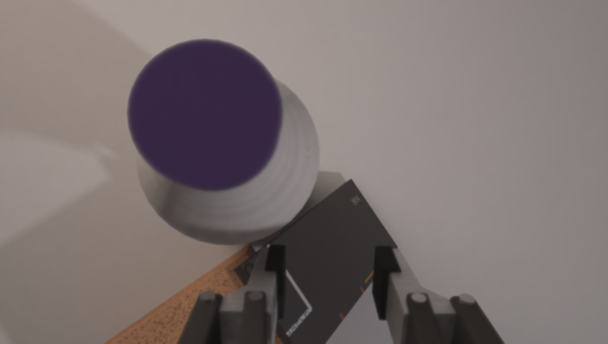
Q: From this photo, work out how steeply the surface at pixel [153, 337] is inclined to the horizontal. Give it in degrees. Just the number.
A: 0
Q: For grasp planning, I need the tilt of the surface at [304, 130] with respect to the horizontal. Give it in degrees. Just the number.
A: 64
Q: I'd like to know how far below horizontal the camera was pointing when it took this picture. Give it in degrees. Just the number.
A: 82
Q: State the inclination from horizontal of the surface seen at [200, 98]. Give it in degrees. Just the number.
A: 0
